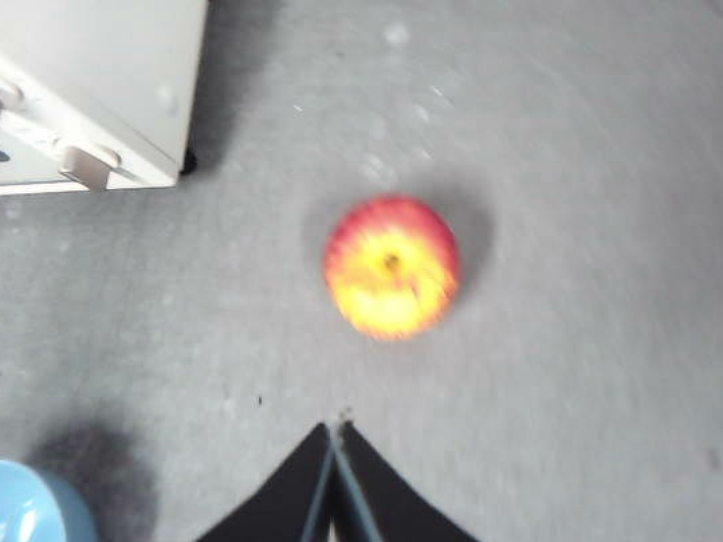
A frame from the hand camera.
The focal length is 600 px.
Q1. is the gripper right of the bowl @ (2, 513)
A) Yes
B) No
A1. A

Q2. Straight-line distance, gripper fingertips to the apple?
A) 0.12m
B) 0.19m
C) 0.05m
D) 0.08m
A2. B

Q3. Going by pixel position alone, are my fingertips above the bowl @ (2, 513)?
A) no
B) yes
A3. B

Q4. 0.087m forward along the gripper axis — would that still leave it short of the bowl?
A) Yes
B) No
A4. A

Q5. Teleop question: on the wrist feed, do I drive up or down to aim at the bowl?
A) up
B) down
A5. B

